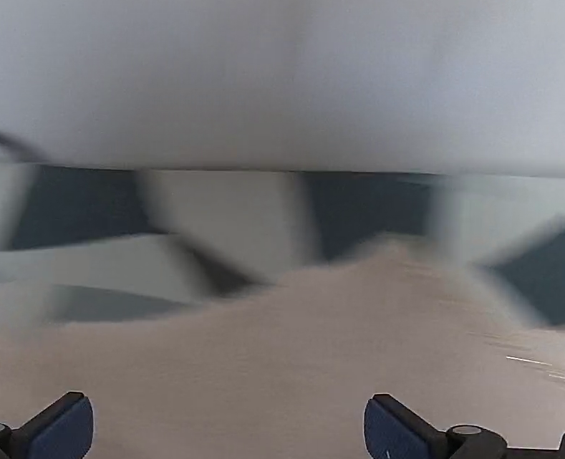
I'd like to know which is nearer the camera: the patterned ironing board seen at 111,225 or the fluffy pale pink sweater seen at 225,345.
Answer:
the fluffy pale pink sweater
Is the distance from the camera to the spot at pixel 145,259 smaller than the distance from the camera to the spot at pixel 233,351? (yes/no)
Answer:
no
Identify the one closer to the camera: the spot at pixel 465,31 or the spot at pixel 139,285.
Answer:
the spot at pixel 139,285
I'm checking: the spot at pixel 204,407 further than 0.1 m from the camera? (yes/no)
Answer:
yes
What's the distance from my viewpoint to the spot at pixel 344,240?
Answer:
0.30 m
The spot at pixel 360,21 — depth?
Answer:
0.31 m
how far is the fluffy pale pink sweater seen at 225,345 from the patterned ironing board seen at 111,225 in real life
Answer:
0.11 m
